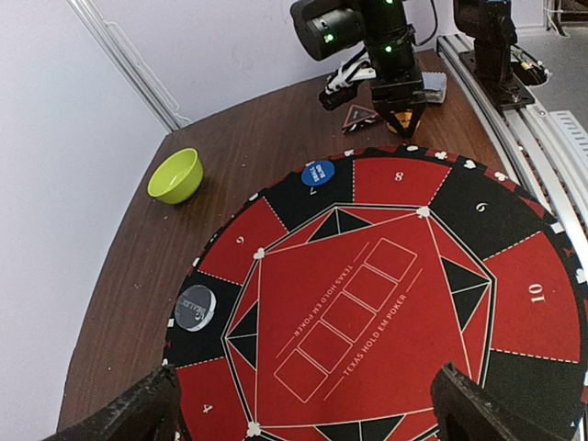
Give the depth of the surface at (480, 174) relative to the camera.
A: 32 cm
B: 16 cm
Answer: A
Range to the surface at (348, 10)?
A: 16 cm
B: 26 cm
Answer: B
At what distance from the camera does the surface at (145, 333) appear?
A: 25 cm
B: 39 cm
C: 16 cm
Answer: B
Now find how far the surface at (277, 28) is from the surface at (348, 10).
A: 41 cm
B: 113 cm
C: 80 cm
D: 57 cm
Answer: A
